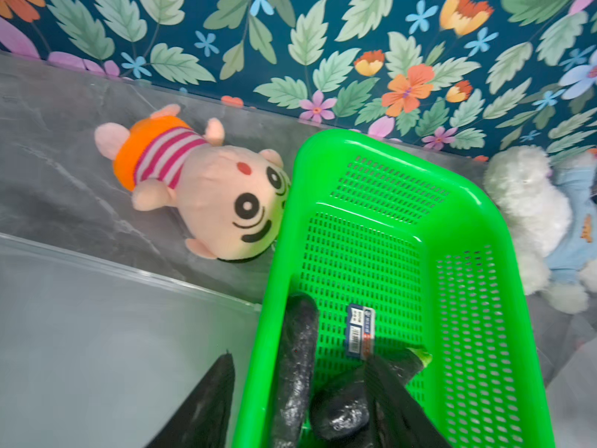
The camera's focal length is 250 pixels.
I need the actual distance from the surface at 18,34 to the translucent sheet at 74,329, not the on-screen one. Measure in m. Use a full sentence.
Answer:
Between the surface at 18,34 and the translucent sheet at 74,329, the distance is 0.335 m.
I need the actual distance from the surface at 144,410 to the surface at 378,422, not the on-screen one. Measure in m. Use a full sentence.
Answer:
Between the surface at 144,410 and the surface at 378,422, the distance is 0.225 m.
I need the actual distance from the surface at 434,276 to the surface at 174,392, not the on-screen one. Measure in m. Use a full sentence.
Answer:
Between the surface at 434,276 and the surface at 174,392, the distance is 0.332 m.
